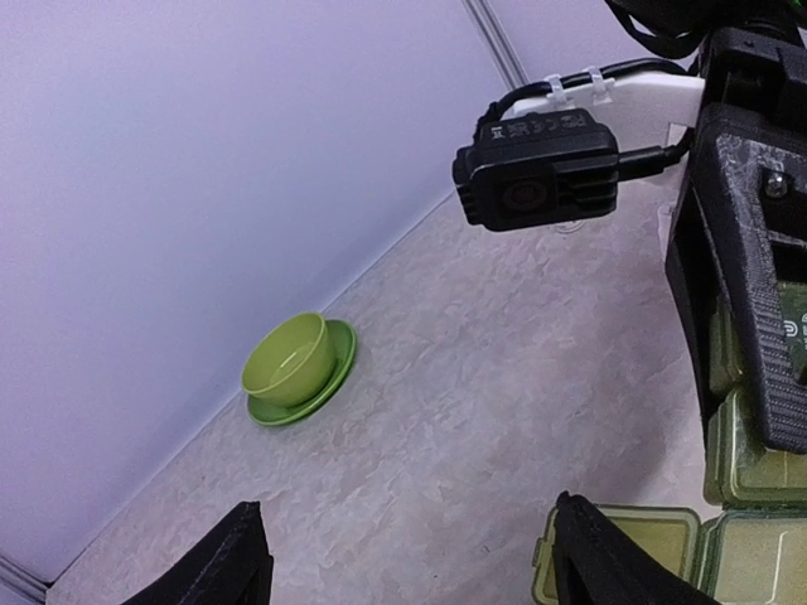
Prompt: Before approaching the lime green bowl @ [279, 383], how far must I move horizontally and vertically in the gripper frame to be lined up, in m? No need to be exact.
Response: Left 0.12 metres; down 0.16 metres

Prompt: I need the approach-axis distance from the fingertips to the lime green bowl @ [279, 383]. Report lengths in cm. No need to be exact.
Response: Roughly 27 centimetres

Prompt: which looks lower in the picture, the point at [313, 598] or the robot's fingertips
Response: The point at [313, 598]

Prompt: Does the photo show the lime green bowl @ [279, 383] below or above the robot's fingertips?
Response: Above

